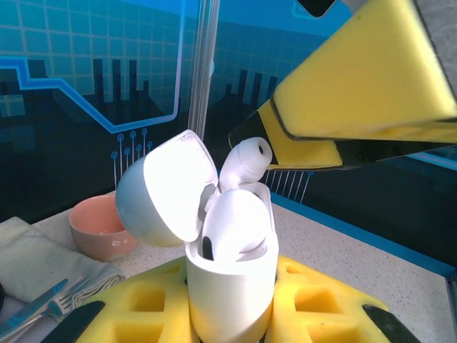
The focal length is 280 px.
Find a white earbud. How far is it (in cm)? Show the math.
Location: (237, 224)
Endpoints: (203, 225), (270, 225)
Apparent span = 270 - 203 = 67 px
Actual span: about 1.7 cm
Depth = focal length * actual span / apparent span = 280 * 1.7 / 67 = 7.1 cm
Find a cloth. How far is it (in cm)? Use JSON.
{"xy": [33, 262], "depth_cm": 40.9}
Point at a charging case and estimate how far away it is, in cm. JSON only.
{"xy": [167, 191], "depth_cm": 6.7}
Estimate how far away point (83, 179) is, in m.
0.592
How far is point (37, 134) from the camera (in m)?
0.482
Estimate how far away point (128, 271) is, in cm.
45.5
